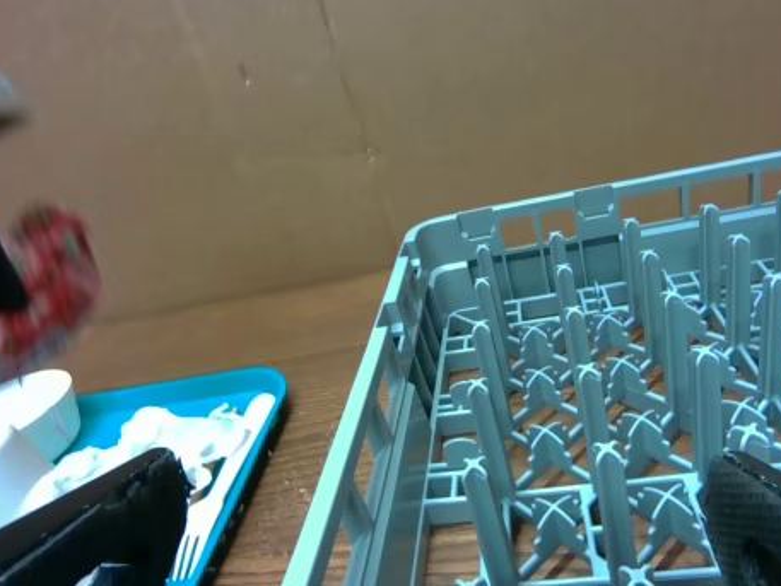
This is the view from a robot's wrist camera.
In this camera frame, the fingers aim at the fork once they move down.
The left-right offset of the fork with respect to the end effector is 15.4cm to the left.
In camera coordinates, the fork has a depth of 35.0cm.
